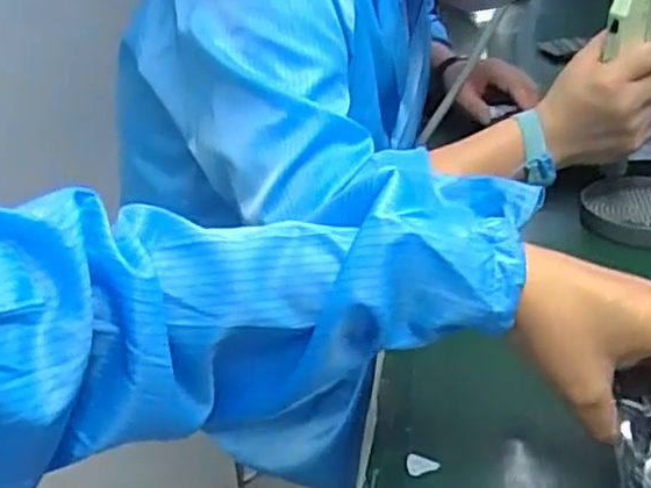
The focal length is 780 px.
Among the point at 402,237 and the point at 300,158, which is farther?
the point at 300,158

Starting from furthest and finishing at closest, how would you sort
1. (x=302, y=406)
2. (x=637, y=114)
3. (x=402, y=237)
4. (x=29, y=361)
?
(x=302, y=406) > (x=637, y=114) > (x=402, y=237) > (x=29, y=361)

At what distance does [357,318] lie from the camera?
0.379 m

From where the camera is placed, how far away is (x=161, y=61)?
75.7cm

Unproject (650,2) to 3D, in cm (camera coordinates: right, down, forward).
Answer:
(26.6, -19.7, 63.1)

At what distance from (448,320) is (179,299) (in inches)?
5.04

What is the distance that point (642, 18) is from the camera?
25.12 inches

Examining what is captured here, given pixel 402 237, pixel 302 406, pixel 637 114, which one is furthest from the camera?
pixel 302 406

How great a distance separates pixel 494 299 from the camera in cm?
36.8

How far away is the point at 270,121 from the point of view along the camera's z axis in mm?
656

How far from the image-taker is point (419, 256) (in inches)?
14.36

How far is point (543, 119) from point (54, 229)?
1.550ft

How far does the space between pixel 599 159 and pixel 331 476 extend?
498mm

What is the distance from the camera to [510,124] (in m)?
0.678

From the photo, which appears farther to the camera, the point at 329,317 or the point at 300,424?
the point at 300,424

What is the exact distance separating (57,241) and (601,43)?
0.511 metres

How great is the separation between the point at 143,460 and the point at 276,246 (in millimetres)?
1112

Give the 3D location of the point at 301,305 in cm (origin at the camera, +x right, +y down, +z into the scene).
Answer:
(-1.1, 2.9, 37.5)

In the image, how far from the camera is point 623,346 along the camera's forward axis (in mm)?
375

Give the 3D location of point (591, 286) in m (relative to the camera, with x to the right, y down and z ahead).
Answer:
(0.129, 0.021, 0.374)

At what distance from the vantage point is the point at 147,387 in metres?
0.360

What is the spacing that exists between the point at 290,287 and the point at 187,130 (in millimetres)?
428

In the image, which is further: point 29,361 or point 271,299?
point 271,299
